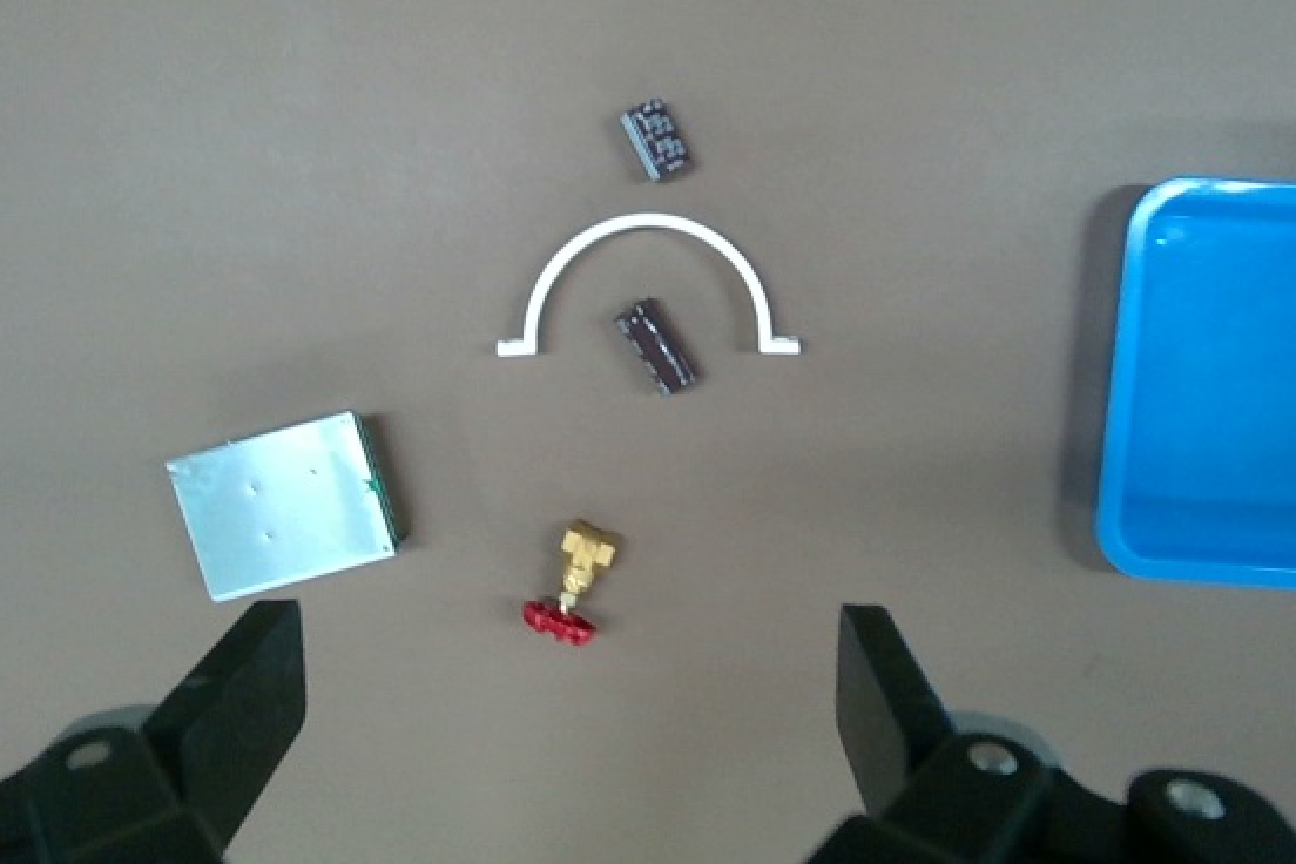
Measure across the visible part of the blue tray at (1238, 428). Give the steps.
True span ≈ 26.0 cm
Edge pixels: (1232, 580), (1253, 183)
Span in the image = √((1253 - 1232)² + (580 - 183)²) = 398 px
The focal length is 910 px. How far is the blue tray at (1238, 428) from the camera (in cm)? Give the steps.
Depth = focal length × true span / span in the image = 910 × 26.0 / 398 = 59.4 cm
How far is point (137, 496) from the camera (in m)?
0.636
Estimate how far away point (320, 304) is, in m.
0.623
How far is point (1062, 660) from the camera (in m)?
0.633
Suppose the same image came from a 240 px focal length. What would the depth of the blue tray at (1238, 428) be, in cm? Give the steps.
Depth = focal length × true span / span in the image = 240 × 26.0 / 398 = 15.7 cm
